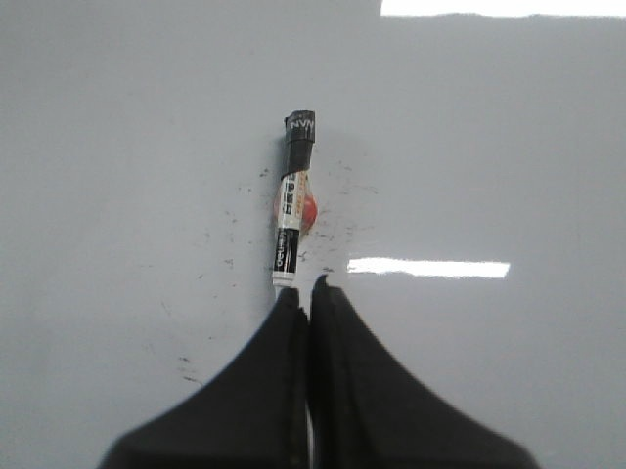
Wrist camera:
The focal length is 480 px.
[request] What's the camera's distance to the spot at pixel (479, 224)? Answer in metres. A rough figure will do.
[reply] Approx. 0.34 m.
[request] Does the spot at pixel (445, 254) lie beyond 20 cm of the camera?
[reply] Yes.
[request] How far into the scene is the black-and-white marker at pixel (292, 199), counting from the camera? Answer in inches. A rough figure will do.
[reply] Approx. 12 in.
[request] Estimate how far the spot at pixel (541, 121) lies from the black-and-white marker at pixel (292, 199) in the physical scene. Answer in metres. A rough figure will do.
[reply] Approx. 0.19 m.
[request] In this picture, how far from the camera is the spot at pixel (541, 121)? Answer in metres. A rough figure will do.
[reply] Approx. 0.35 m.
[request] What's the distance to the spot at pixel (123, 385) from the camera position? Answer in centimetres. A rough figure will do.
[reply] Approx. 32 cm.
